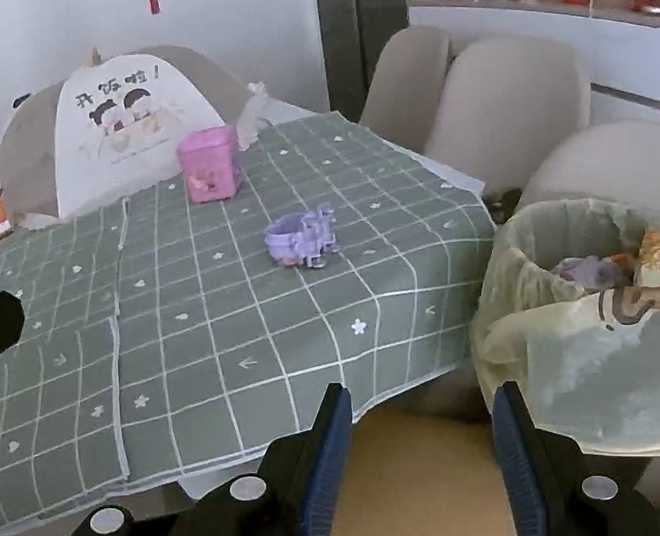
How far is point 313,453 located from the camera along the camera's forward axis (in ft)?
0.30

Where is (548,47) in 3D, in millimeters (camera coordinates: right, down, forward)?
(489, -525, 962)

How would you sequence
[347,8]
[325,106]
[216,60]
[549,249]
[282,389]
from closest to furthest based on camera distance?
1. [282,389]
2. [549,249]
3. [347,8]
4. [216,60]
5. [325,106]

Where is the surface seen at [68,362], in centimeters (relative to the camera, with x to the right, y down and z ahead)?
(-26.7, 9.1, 42.7)

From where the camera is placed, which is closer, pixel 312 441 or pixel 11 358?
pixel 312 441

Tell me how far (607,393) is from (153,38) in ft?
7.73

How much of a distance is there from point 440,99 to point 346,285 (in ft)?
3.21

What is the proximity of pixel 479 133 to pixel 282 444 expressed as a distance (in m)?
1.18

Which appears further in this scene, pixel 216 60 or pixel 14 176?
pixel 216 60

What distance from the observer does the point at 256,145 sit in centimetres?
87.4

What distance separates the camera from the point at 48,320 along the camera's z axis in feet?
1.64

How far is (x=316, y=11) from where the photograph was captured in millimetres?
2275

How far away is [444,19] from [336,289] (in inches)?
53.20

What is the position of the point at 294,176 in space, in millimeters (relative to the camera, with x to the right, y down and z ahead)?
(-54, -135, 707)

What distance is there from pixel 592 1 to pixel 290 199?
1.23 m

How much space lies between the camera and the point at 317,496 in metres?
0.08

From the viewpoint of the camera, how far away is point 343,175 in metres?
0.68

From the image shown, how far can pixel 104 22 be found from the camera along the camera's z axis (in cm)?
188.4

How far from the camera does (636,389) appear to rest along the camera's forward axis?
27.8cm

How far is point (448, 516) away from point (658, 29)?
3.432 ft

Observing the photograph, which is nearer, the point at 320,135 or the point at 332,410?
the point at 332,410

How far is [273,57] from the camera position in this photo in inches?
91.21

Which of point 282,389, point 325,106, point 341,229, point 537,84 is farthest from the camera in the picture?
point 325,106
